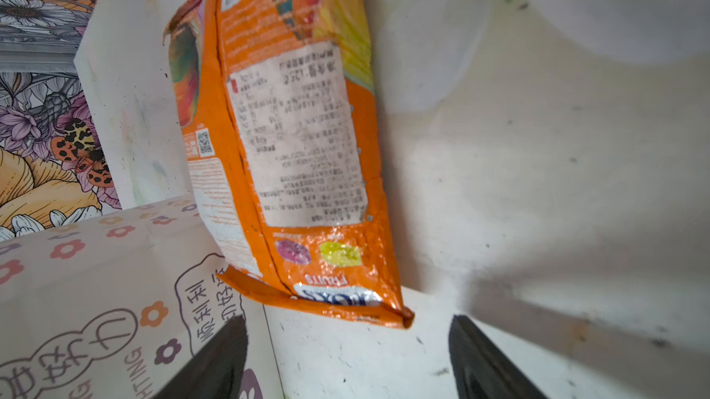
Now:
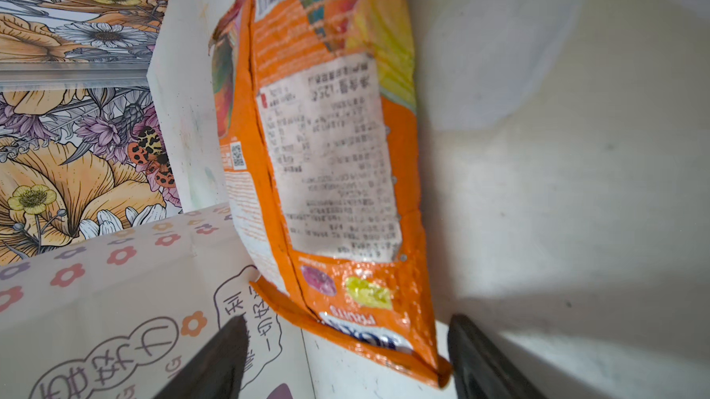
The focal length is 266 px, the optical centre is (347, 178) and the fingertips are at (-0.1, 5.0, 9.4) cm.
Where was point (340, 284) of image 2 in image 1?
[315, 251]
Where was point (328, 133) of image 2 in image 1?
[299, 112]
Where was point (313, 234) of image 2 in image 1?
[287, 208]
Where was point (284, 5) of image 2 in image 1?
out of view
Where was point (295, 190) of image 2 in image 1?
[269, 168]
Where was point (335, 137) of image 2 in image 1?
[306, 116]
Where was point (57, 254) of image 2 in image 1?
out of view
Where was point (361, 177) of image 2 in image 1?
[331, 150]
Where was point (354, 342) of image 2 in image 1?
[328, 306]
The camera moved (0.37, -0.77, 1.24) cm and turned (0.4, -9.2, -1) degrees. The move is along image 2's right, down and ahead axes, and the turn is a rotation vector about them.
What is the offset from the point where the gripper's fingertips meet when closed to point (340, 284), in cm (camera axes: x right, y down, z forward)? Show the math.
Same point in image 1: (315, 251)
Lens distortion: small
With the camera's turn undone = (315, 251) rotated by (-0.4, 9.2, 1) degrees = (357, 252)
Parallax in y = 252 - 284 = -32 px
Pixels from centre = 252 - 178 = 74 px
Depth = (focal length * move down - pixels from centre * move ahead) / parallax = (266 * (-0.77) - 74 * 1.24) / (-32) = (-204.82 - 91.76) / (-32) = -296.58 / (-32) = 9.3 cm
Right of the camera: about -0.2 cm
Down from the camera: about 3.4 cm
Offset = (right, down, depth) - fingertips = (-0.2, 3.4, 9.3) - (-0.1, 5.0, 9.4) = (-0.1, -1.6, -0.1) cm
Is that point where the fingertips would close? maybe
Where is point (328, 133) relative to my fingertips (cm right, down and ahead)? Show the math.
Same point in image 1: (299, 112)
Lens distortion: small, but non-square pixels can throw off triangulation
Depth: about 8.3 cm
Right of the camera = (x - centre x) * depth / focal length = (328 - 347) * 8.3 / 266 = -0.6 cm
Down from the camera = (y - centre y) * depth / focal length = (133 - 178) * 8.3 / 266 = -1.4 cm
Offset = (right, down, depth) - fingertips = (-0.6, -1.4, 8.3) - (-0.1, 5.0, 9.4) = (-0.5, -6.4, -1.1) cm
Is that point where the fingertips would close? no
